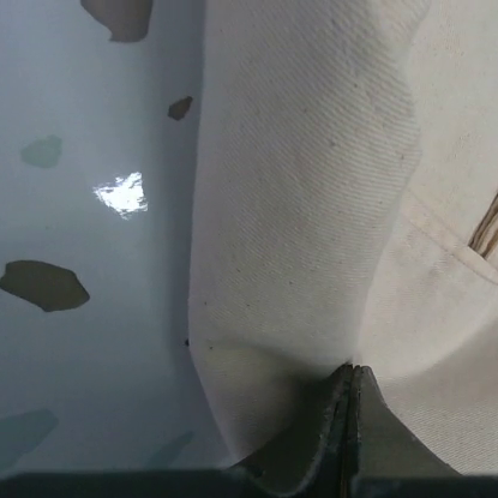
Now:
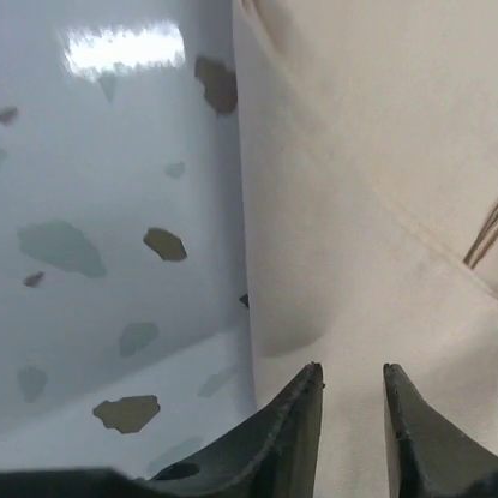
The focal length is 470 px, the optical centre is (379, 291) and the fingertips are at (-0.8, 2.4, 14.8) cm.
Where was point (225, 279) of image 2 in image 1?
[155, 329]
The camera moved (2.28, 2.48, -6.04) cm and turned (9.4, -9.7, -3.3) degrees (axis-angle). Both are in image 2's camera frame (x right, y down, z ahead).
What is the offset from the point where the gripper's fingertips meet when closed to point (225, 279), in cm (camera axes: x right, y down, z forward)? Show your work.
In image 1: (155, 329)
Lens distortion: small
Corrected for the turn = (155, 329) rotated by (-9.4, 9.7, 3.3) degrees = (238, 393)
Shift in y = 393 - 279 = 114 px
Pixels from centre = 393 - 291 = 102 px
Depth = (focal length · move down - pixels from centre · move ahead) / shift = (470 · 2.48 - 102 · (-6.04)) / 114 = (1165.6 - (-616.08)) / 114 = 1781.68 / 114 = 15.6 cm
Right of the camera = (x - centre x) · depth / focal length = (225 - 379) · 15.6 / 470 = -5.1 cm
Down from the camera = (y - centre y) · depth / focal length = (279 - 291) · 15.6 / 470 = -0.4 cm
From the fingertips = (right, down, depth) - fingertips = (-5.1, -0.4, 15.6) - (-0.8, 2.4, 14.8) = (-4.3, -2.8, 0.8) cm
Between the fingers? no
